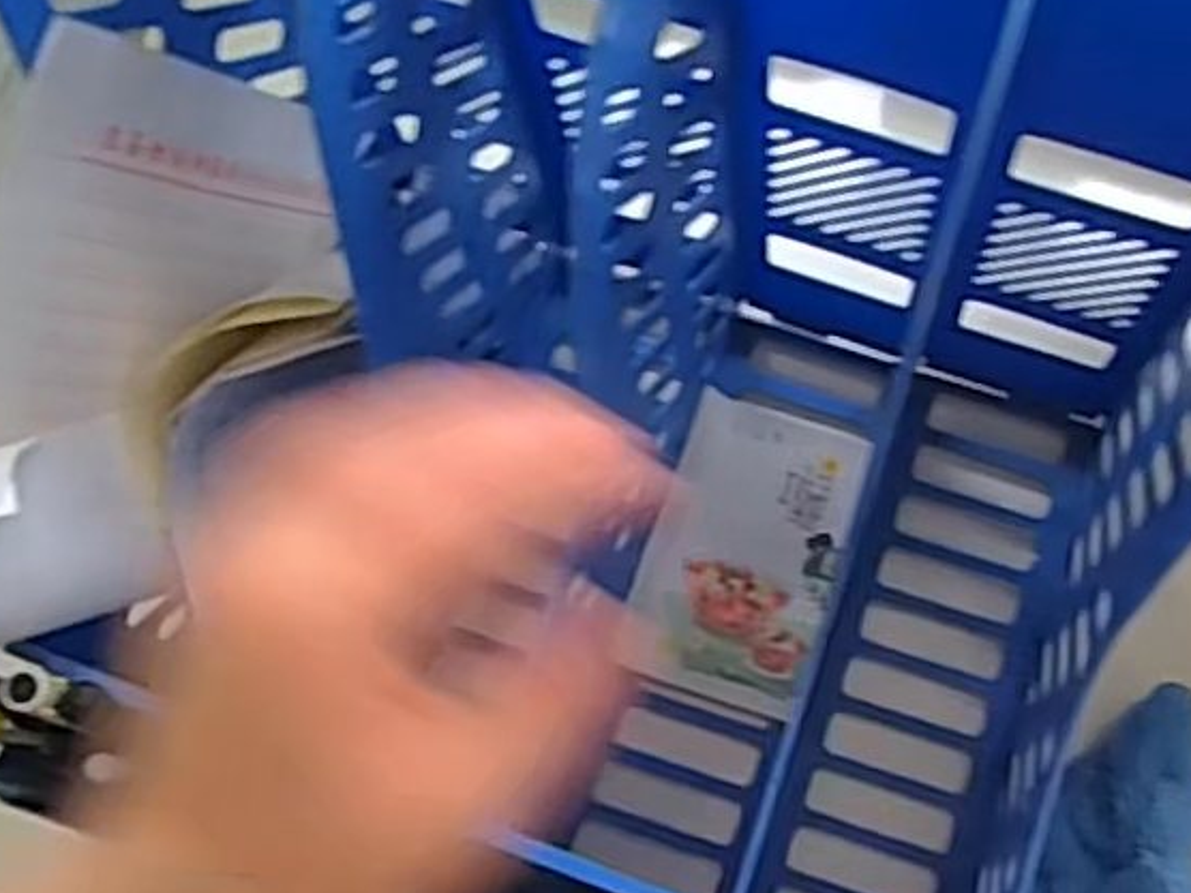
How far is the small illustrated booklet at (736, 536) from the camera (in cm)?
54.2
